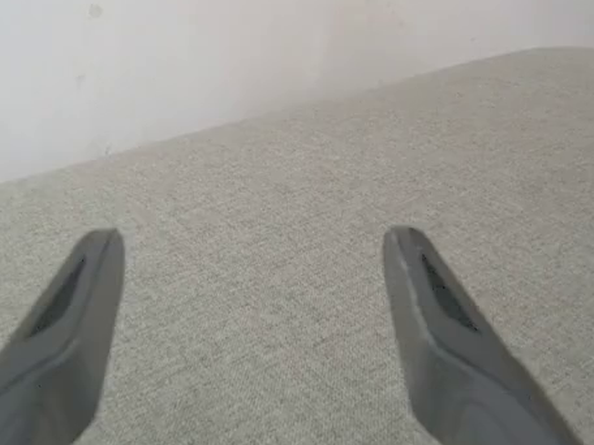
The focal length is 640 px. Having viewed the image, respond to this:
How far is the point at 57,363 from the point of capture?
7.6 cm

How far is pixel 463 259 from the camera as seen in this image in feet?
0.835

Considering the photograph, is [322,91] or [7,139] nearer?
[7,139]

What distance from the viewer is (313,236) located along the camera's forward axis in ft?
0.876

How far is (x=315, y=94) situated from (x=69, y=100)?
0.770 ft

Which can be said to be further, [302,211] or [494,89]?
[494,89]

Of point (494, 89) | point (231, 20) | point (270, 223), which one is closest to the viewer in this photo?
point (270, 223)

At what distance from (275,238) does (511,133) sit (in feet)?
0.561

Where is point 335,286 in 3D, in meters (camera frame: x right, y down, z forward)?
(0.014, 0.023, 0.238)

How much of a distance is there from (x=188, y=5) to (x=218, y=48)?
0.155 feet

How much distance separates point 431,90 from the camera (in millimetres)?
426

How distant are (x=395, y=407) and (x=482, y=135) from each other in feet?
0.682

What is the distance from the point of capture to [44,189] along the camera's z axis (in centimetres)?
30.3

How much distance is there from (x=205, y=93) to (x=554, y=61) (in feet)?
0.919

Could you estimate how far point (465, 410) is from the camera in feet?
0.250

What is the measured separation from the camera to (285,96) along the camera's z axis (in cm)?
58.3

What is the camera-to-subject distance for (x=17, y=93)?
0.435 meters

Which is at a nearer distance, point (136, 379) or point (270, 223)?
point (136, 379)

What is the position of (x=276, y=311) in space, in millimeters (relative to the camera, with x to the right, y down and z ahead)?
(-7, 30, 225)

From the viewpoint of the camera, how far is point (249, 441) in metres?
0.181

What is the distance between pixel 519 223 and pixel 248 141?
0.484 feet

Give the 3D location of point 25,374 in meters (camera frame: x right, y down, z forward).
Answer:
(-0.031, 0.017, 0.074)

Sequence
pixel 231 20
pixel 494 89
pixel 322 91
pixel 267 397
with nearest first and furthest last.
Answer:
pixel 267 397, pixel 494 89, pixel 231 20, pixel 322 91
